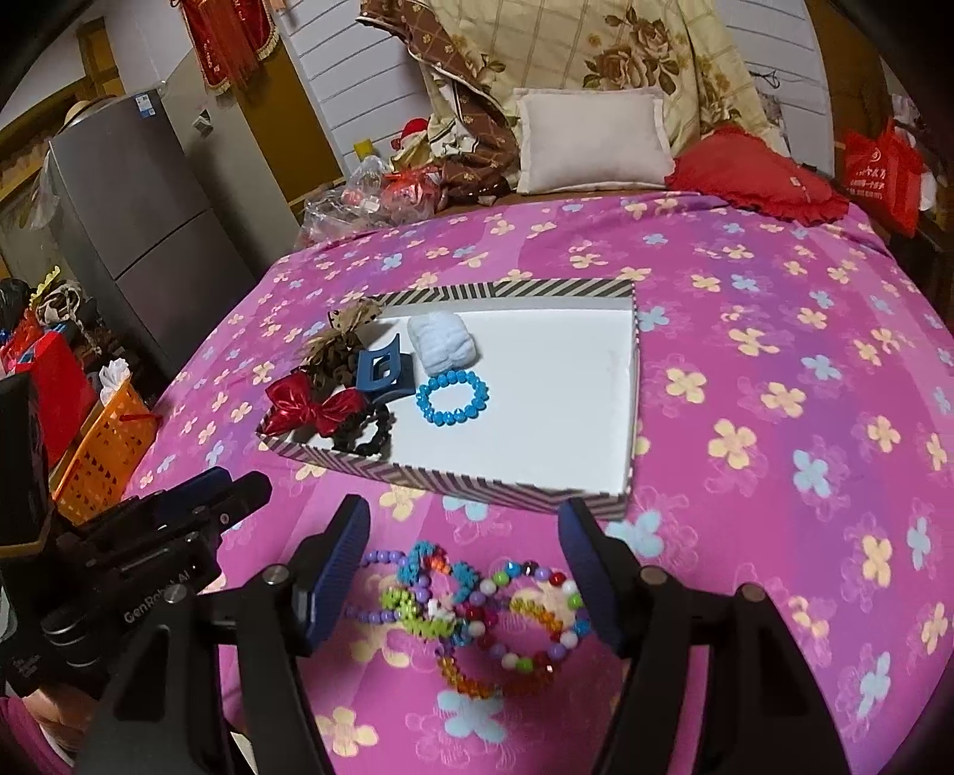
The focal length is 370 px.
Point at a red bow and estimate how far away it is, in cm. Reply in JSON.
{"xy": [310, 405], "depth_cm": 33.4}
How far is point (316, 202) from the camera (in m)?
0.837
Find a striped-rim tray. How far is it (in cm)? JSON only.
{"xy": [454, 483], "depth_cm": 22.9}
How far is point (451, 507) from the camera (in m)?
0.248
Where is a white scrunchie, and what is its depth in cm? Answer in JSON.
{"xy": [445, 343], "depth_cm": 32.5}
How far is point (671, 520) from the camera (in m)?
0.189
